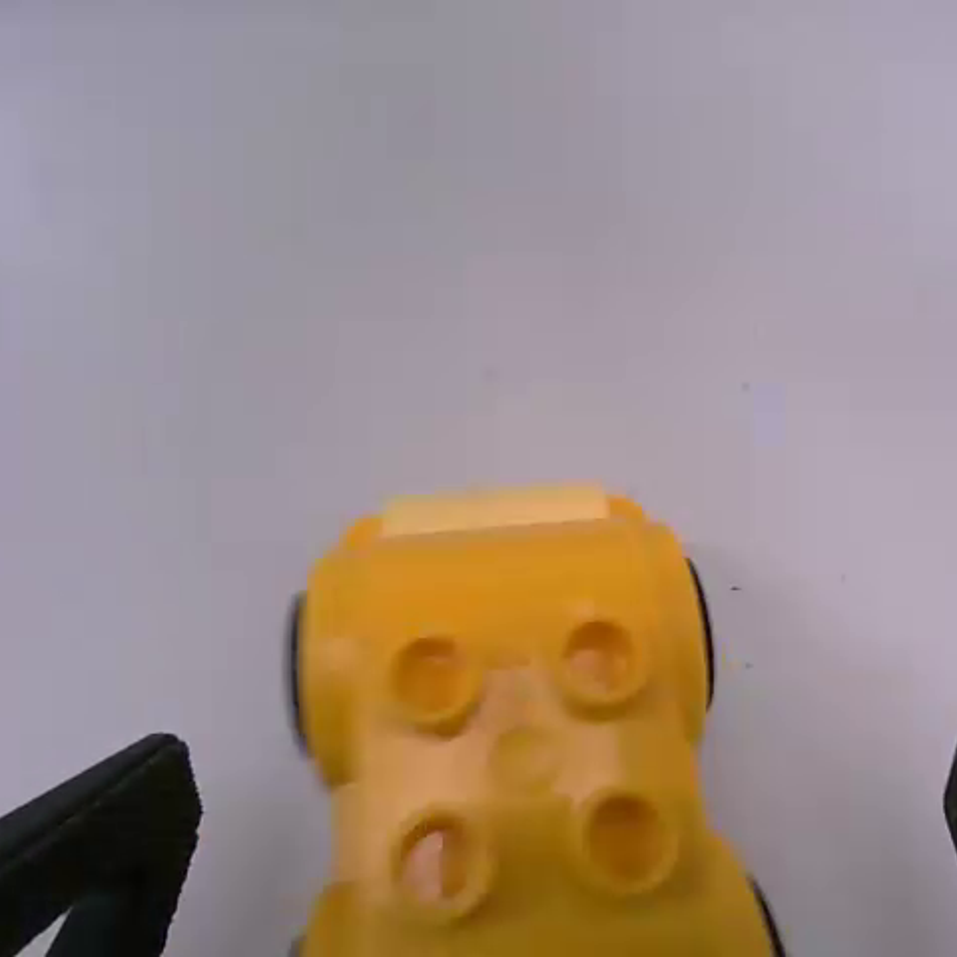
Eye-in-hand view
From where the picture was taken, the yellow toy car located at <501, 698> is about 8cm away.
